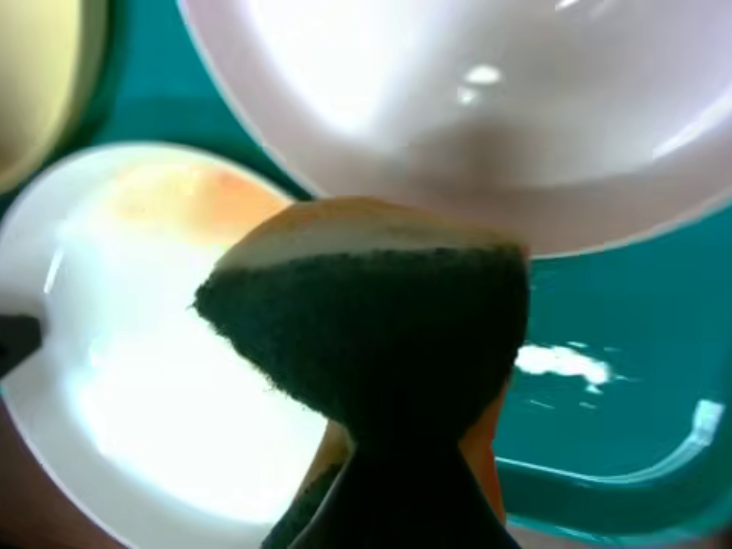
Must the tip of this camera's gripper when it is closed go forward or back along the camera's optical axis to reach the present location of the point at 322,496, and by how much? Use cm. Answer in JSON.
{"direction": "back", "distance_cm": 2.2}

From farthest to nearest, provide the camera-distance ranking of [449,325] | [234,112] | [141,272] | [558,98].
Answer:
[141,272] > [234,112] > [558,98] > [449,325]

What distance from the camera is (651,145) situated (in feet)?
0.431

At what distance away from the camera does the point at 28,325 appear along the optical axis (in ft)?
0.733

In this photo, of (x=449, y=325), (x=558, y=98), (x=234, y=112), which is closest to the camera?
(x=449, y=325)

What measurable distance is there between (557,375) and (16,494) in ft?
1.166

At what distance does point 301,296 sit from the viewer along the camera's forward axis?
8.1cm

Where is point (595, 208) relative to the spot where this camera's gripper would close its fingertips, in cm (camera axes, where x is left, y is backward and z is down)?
(-5.9, -4.4, -5.4)

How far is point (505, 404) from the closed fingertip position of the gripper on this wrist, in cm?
10.3

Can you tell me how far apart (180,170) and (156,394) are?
11.3 centimetres

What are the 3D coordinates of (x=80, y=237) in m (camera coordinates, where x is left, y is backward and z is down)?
(0.117, -0.212, -0.015)

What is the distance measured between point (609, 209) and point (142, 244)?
175mm

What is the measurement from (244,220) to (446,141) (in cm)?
8.2

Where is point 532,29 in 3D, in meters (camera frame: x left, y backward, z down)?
(-0.046, -0.133, -0.068)

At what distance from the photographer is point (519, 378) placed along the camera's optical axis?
18.0 centimetres

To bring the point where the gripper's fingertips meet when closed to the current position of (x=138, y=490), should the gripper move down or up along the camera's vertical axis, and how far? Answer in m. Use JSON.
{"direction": "down", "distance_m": 0.075}

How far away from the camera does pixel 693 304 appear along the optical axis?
148 mm

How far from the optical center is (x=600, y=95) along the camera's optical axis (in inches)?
5.22

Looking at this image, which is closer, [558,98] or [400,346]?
[400,346]

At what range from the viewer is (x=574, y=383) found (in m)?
0.172

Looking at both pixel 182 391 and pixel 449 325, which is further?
pixel 182 391

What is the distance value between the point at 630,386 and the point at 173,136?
188 millimetres

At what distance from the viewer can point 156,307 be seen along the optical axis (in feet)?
0.722

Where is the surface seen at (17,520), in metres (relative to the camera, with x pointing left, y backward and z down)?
(0.234, -0.352, 0.166)

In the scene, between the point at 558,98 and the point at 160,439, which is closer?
the point at 558,98

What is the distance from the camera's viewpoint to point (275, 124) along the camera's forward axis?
6.44 inches

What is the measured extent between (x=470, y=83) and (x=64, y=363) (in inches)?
8.65
